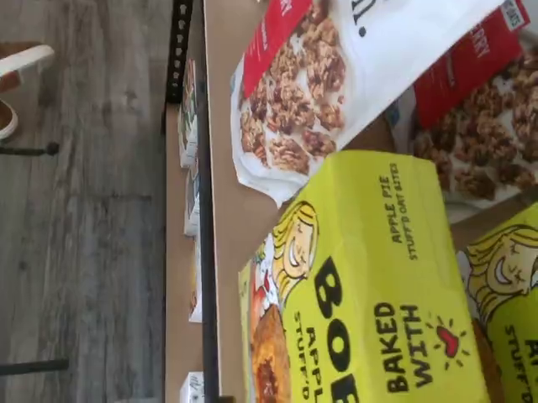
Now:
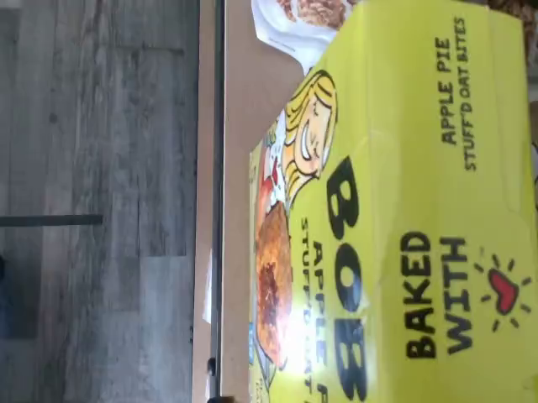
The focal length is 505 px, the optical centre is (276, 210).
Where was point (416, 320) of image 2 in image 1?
[391, 364]
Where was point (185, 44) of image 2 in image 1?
[153, 191]
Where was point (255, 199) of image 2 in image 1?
[247, 308]
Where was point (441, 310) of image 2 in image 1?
[408, 356]
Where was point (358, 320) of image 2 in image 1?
[350, 375]
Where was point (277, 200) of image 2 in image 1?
[270, 303]
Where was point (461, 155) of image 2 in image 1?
[406, 250]
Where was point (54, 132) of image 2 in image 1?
[22, 279]
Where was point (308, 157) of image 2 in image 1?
[296, 264]
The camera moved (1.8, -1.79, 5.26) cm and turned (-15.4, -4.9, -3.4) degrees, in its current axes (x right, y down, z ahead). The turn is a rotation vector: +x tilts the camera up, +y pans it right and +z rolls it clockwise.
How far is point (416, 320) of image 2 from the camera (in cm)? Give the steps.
In image 1: (391, 364)
Lens distortion: small
Corrected for the turn = (391, 364) rotated by (15.4, 4.9, 3.4) degrees = (426, 233)
Shift in y = 233 − 320 = -87 px
Pixels from centre = 233 − 210 = 23 px
Depth = (focal length × move down − pixels from centre × move ahead) / shift = (505 × (-1.79) − 23 × 5.26) / (-87) = (-903.95 − 120.98) / (-87) = -1024.93 / (-87) = 11.8 cm
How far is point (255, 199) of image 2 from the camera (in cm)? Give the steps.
In image 1: (247, 308)
Lens distortion: small
Corrected for the turn = (247, 308) rotated by (15.4, 4.9, 3.4) degrees = (289, 170)
Shift in x = 289 − 255 = 34 px
Pixels from centre = 289 − 276 = 13 px
Depth = (focal length × move right − pixels from centre × move ahead) / shift = (505 × 1.8 − 13 × 5.26) / 34 = (909 − 68.38) / 34 = 840.62 / 34 = 24.7 cm
